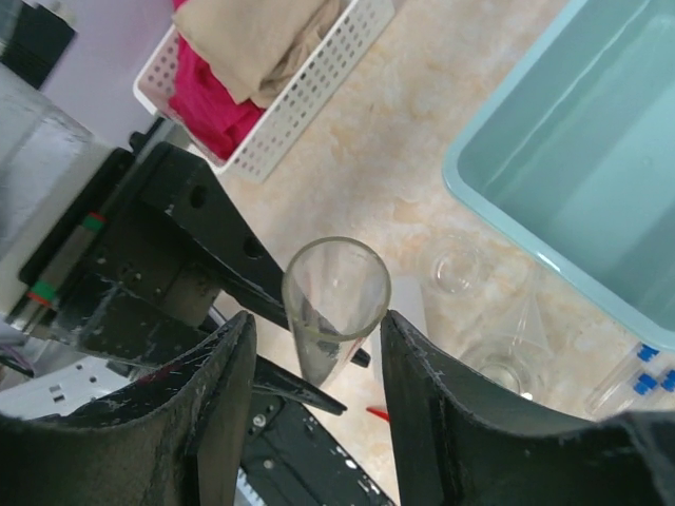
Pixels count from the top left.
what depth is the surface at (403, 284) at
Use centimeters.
Approx. 46.5 centimeters
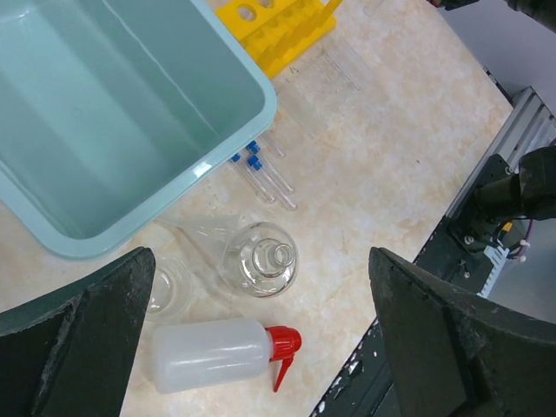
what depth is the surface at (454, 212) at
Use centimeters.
Approx. 59.0 centimeters
